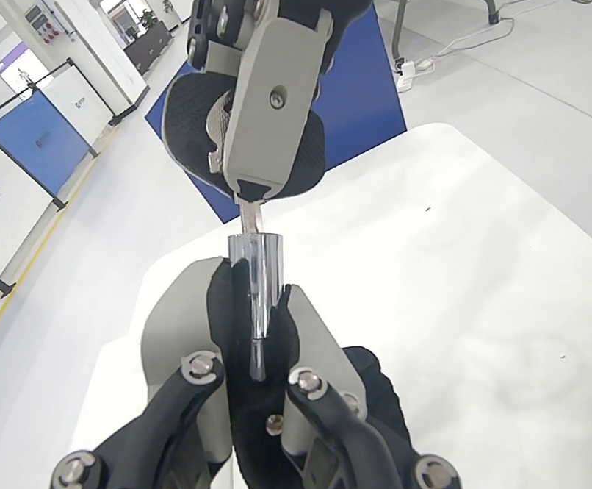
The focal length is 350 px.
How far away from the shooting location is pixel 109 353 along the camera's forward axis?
18.67 inches

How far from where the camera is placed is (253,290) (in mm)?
115

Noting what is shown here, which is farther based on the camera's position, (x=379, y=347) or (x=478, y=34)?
(x=478, y=34)

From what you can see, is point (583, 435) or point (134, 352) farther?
point (134, 352)

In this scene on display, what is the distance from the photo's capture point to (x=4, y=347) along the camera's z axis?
217.2 cm

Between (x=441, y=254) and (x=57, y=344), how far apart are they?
222.5 cm

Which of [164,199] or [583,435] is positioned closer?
[583,435]

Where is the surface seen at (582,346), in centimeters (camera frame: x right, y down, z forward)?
(22.3, 7.8, 27.7)

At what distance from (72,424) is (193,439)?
1755 mm

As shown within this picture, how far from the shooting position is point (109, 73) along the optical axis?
5332 mm

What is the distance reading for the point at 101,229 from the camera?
2.838 m

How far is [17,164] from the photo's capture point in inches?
142.61

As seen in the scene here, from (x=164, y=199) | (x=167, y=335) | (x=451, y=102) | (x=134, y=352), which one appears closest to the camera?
(x=167, y=335)

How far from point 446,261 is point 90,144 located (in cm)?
587.8

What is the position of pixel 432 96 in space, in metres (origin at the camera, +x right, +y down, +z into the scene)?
(0.699, -0.752, 1.969)

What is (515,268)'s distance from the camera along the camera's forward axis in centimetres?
35.4

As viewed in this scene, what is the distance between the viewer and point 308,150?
0.430ft

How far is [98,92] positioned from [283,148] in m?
6.675

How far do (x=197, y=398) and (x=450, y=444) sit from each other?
0.262 m

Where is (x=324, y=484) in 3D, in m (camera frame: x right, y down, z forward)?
(0.007, 0.055, 0.075)

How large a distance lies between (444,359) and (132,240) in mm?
2453

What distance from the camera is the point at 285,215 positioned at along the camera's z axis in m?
0.608

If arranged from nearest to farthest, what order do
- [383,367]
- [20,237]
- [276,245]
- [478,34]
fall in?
[276,245]
[383,367]
[478,34]
[20,237]
